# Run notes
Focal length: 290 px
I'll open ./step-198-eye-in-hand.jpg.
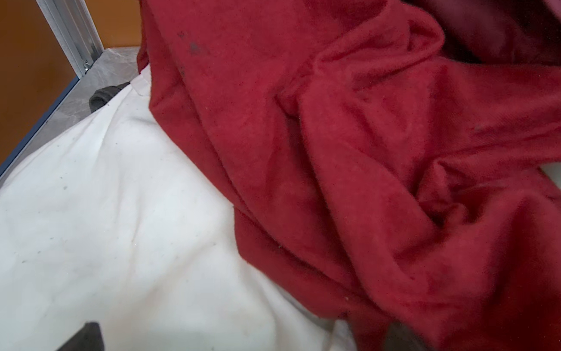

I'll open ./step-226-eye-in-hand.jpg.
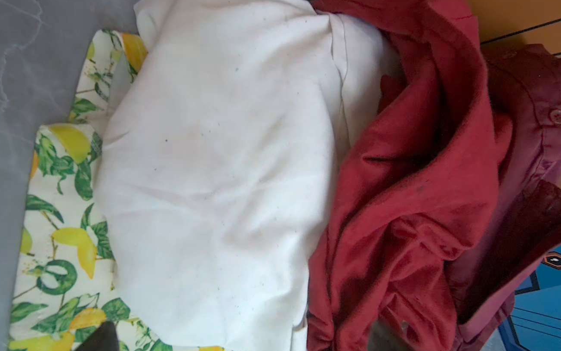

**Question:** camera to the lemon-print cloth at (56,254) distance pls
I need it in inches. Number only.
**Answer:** 5.9

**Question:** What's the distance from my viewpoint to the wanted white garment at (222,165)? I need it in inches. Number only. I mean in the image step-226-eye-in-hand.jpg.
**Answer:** 6.9

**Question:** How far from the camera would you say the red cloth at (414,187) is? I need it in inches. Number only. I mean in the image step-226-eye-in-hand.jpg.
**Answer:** 7.1

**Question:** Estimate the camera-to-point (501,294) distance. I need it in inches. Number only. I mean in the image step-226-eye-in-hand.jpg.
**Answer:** 9.9

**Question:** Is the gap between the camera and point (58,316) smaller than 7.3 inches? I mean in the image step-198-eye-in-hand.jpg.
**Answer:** yes

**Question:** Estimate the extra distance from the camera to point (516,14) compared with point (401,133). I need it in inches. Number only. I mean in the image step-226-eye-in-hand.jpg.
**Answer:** 6.9

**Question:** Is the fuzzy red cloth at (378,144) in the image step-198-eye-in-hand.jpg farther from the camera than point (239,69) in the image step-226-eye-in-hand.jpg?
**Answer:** no

